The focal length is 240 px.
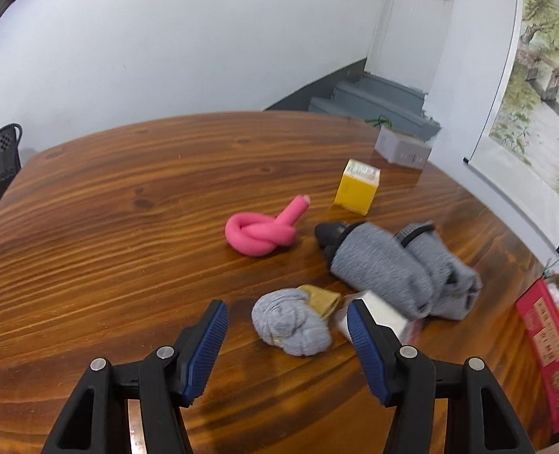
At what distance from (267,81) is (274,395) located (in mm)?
1864

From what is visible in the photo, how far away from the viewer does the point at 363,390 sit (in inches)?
5.22

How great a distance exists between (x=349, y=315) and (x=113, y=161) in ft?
1.297

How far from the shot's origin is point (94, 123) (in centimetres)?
120.2

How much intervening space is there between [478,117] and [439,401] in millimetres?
1517

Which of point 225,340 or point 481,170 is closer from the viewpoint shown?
point 225,340

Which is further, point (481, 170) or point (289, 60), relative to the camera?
point (289, 60)

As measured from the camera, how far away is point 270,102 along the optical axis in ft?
5.591

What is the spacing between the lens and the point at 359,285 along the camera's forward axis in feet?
0.585

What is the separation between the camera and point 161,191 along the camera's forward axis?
27.0cm

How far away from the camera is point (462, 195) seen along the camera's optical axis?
0.434 m

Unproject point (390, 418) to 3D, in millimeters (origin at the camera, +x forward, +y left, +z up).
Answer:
(115, -75, -129)

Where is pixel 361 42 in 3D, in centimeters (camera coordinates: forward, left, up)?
(153.9, -67.1, 157.0)

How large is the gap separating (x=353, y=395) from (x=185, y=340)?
12.0cm

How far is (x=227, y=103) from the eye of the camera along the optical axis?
1577 millimetres

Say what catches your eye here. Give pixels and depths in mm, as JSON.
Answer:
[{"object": "wooden table", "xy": [124, 208], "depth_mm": 238}, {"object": "grey rolled sock ball", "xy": [291, 326], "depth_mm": 137}, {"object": "yellow box", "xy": [357, 192], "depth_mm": 277}, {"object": "pink knotted foam tube", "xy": [261, 235], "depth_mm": 208}]

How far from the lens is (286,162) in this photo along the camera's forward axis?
37.0 centimetres

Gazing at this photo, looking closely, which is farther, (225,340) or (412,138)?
(412,138)
